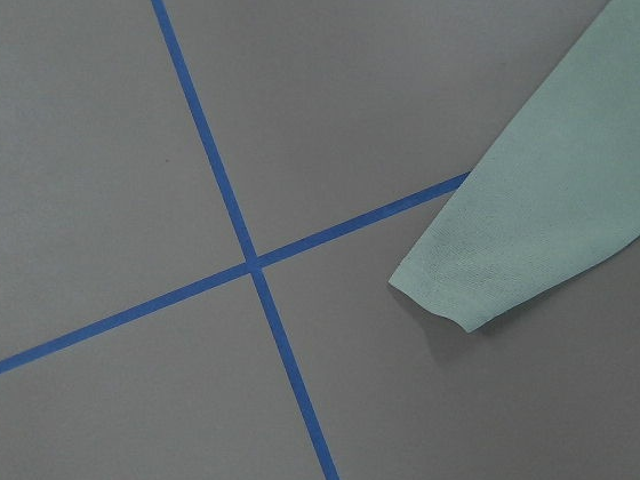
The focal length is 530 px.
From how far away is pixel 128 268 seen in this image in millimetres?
449

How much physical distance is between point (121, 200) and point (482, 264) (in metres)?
0.306

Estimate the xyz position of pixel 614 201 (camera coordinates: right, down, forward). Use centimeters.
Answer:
(23.4, -3.1, 41.8)

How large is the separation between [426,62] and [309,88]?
103mm

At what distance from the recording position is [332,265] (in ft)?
1.424

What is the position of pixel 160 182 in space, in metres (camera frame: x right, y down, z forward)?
(-0.136, -0.049, 0.458)

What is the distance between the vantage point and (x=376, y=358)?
0.419 metres

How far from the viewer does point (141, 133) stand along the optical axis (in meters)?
0.467

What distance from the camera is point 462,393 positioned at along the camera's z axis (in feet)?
1.342

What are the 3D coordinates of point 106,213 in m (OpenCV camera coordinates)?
(-0.182, -0.023, 0.458)

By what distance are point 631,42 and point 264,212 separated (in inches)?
13.29

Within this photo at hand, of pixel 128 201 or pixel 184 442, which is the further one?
pixel 128 201

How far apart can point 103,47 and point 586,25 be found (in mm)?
424

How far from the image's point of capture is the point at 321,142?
45.1 centimetres

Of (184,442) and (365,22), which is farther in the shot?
(365,22)

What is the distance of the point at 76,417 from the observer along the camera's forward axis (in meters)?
0.434

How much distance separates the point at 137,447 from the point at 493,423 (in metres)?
0.279

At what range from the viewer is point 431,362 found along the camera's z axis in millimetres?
415

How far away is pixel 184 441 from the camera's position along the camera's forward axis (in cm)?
42.3

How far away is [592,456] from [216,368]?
0.295 m

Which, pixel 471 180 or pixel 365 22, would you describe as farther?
pixel 365 22
